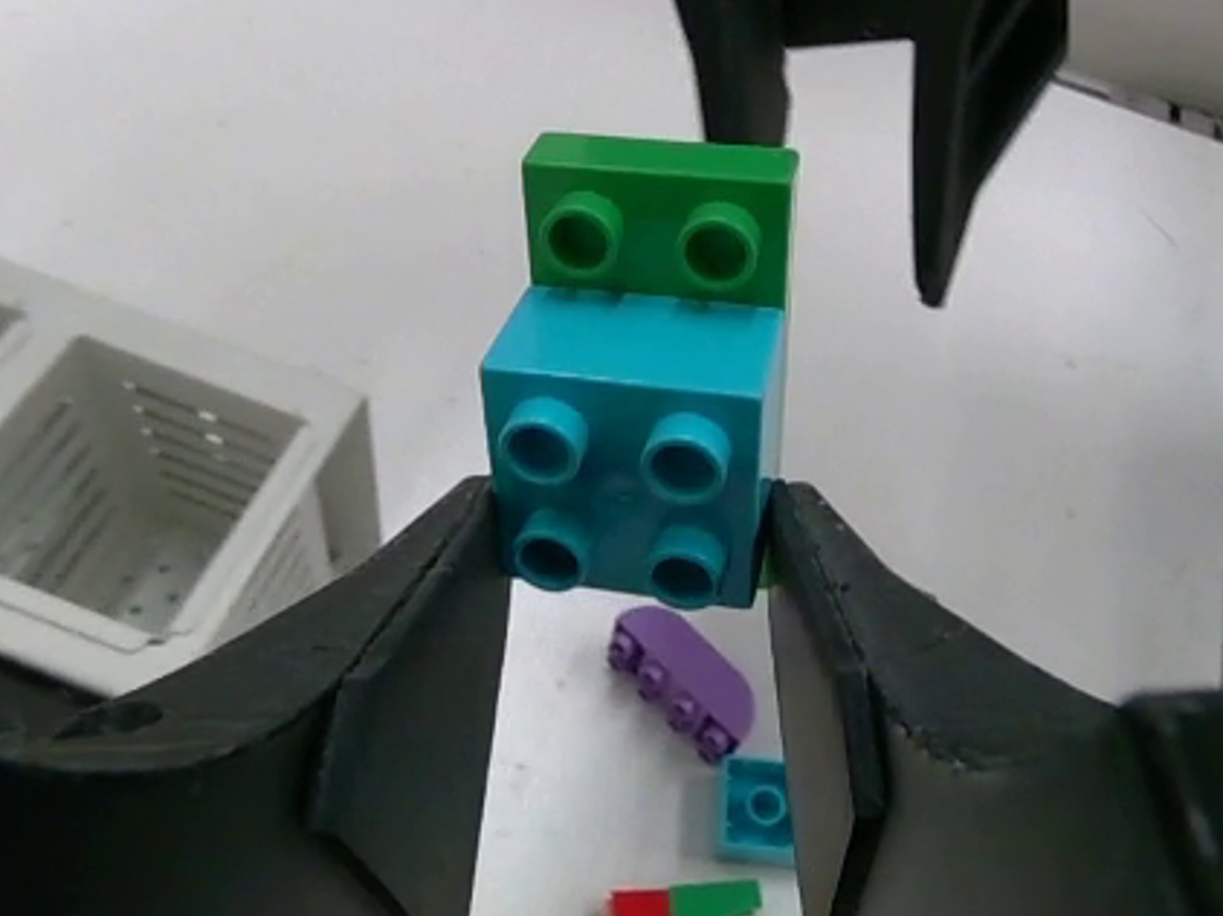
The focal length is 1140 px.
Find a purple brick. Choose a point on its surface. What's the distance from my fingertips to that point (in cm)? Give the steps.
Where the fingertips would meet: pixel (633, 505), depth: about 14.9 cm
Purple brick: pixel (679, 671), depth: about 41.0 cm
Ahead = object depth - fingertip depth = 41.0 - 14.9 = 26.1 cm
Right of the fingertips: about 0.6 cm
Down from the fingertips: about 8.8 cm
Total distance = sqrt(ahead^2 + right^2 + down^2) = sqrt(26.1^2 + 0.6^2 + 8.8^2) = 27.6 cm
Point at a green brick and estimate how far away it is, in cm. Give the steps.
Pixel: (659, 218)
Opposite edges: (525, 210), (788, 228)
Span in pixels = sqrt((788 - 525)^2 + (228 - 210)^2) = 264 px
Real span: about 3.1 cm
Distance from the camera = focal length * real span / span in pixels = 1140 * 3.1 / 264 = 13.4 cm
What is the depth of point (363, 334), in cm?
51.0
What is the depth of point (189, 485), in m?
0.390
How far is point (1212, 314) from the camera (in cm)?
60.6
